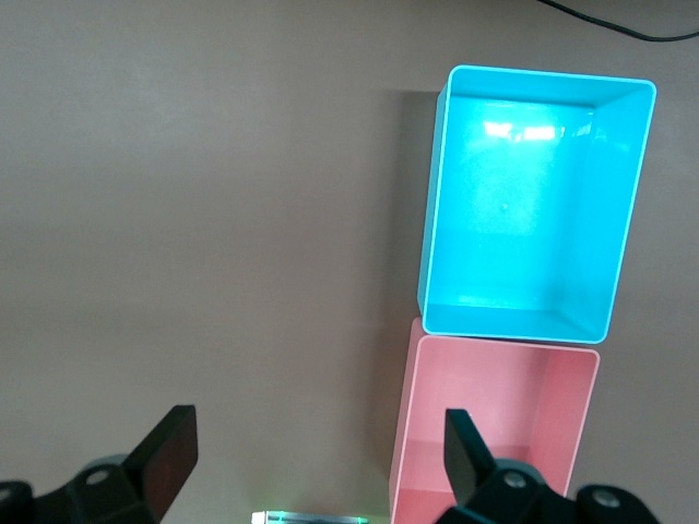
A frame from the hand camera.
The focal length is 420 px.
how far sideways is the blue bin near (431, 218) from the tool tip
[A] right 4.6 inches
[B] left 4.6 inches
[A]
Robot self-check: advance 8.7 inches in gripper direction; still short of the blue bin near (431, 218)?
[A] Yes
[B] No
[A]
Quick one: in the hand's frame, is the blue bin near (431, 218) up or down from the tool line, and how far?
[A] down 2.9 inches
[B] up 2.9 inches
[B]
